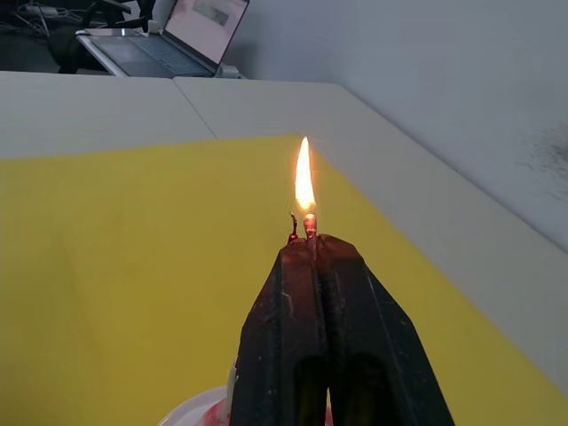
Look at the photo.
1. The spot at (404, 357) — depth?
Somewhere near 0.060 m.
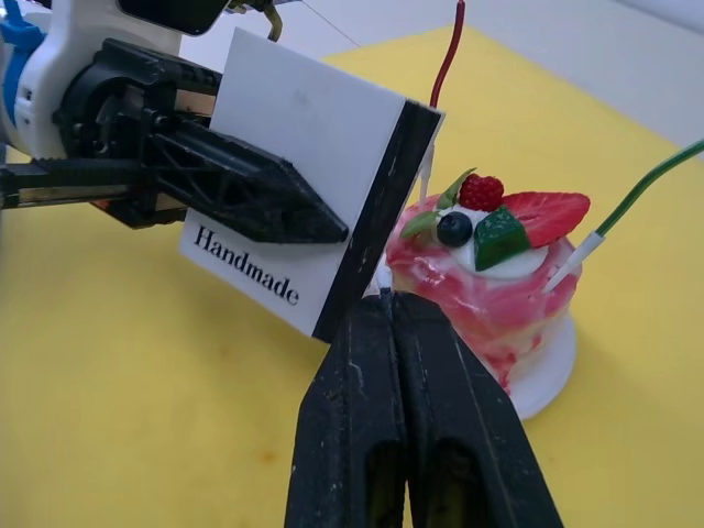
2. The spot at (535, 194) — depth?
Somewhere near 0.183 m.
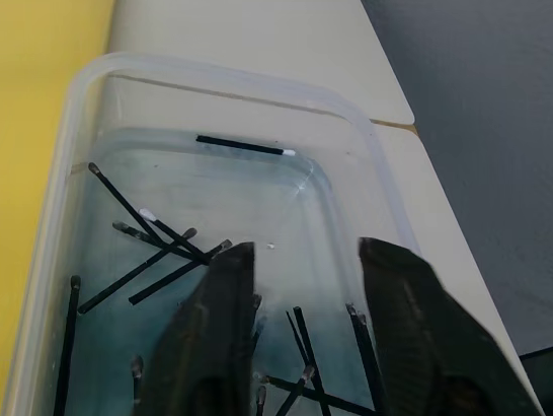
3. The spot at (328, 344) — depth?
Somewhere near 0.178 m.
